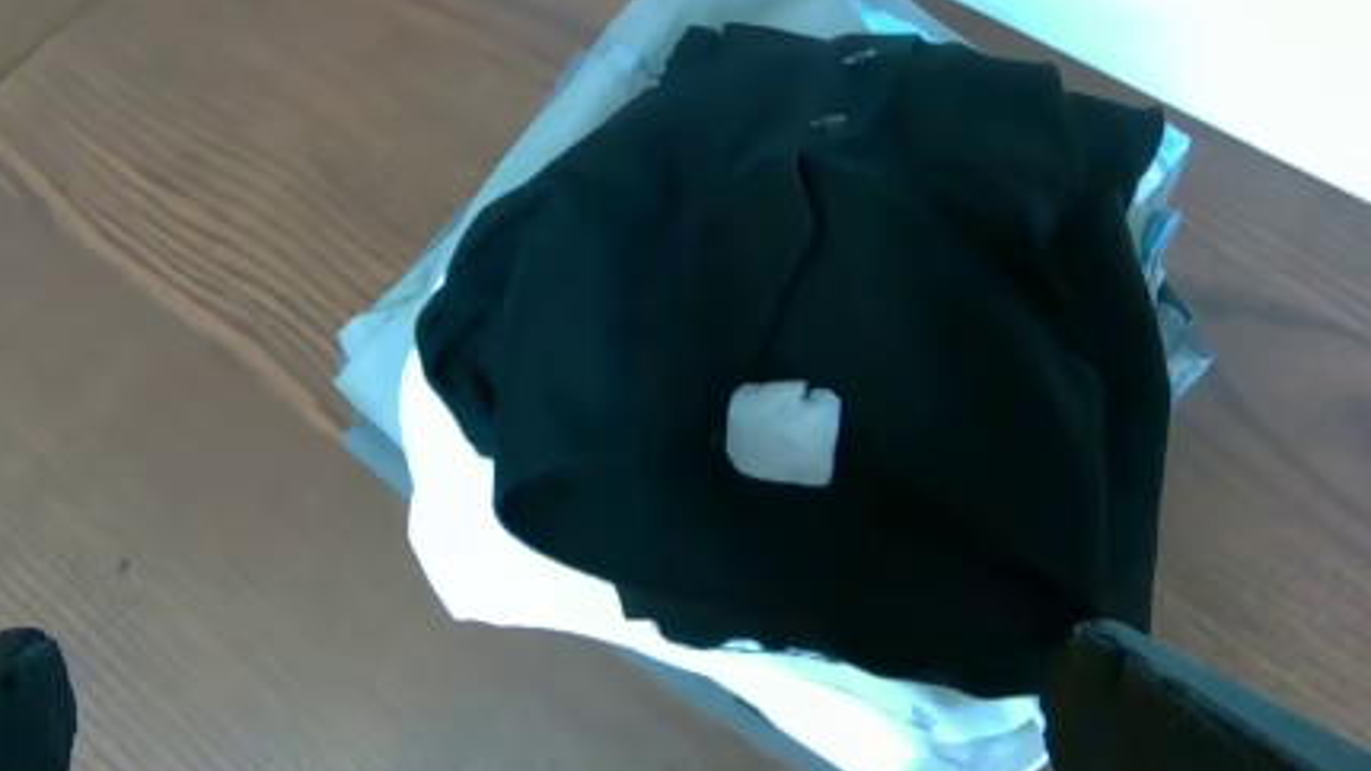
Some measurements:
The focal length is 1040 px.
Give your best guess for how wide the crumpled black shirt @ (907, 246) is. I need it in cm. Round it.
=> ~22 cm
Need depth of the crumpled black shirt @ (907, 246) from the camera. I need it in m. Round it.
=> ~0.28 m
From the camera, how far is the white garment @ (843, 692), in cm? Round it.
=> ~30 cm
